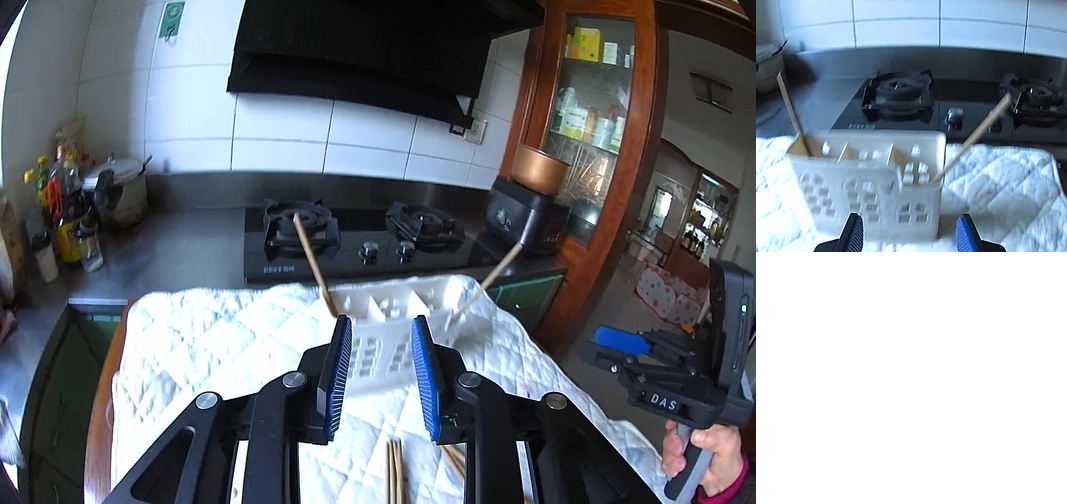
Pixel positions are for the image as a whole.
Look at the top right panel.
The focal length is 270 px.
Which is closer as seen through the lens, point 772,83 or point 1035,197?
point 1035,197

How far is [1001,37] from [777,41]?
93.2 cm

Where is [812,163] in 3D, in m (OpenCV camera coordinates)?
(-0.114, 0.042, 0.296)

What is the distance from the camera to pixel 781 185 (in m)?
0.47

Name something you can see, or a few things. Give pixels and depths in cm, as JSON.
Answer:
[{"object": "white plastic basket", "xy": [873, 201], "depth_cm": 31.7}]

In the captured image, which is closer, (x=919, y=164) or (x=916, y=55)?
(x=919, y=164)

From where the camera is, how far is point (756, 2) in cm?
96.4

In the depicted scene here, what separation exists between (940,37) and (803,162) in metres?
0.82

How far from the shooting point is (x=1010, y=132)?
664 millimetres

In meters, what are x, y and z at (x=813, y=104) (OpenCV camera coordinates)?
(-0.318, -0.075, 0.845)

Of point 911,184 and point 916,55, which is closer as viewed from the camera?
point 911,184

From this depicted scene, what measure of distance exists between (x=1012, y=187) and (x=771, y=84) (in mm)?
923

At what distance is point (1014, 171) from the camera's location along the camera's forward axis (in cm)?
48.4

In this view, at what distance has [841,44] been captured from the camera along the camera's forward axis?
104.1cm

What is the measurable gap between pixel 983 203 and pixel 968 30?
2.411 feet

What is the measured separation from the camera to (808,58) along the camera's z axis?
104.6 centimetres

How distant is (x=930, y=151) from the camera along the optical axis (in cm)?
34.2

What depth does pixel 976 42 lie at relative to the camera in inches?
38.49
